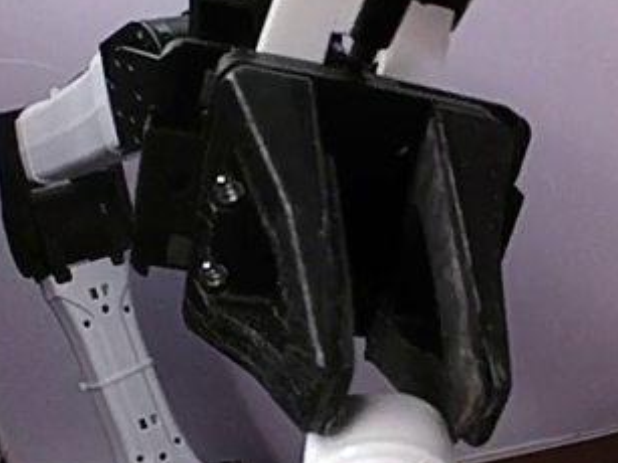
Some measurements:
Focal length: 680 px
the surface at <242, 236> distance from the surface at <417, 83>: 0.061 m
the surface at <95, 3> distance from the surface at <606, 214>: 0.587 m
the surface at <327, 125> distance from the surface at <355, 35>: 0.025 m
